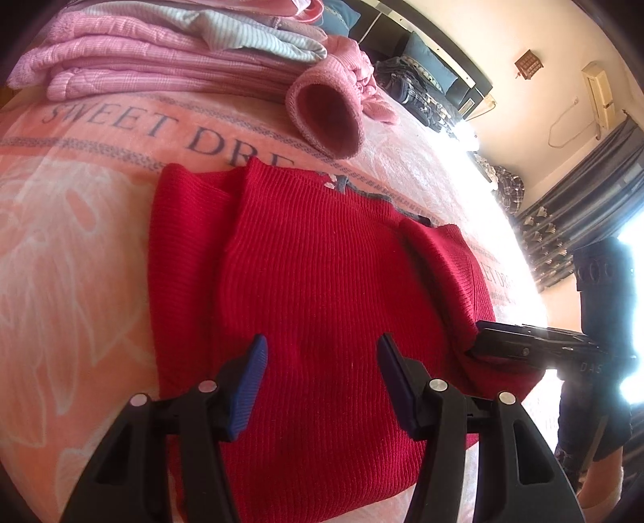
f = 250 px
Q: what is distance of the red knit sweater at pixel [314, 274] to the camera
[centimetres]
A: About 16.7 cm.
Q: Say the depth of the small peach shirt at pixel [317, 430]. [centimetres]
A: The camera can't see the small peach shirt from here.
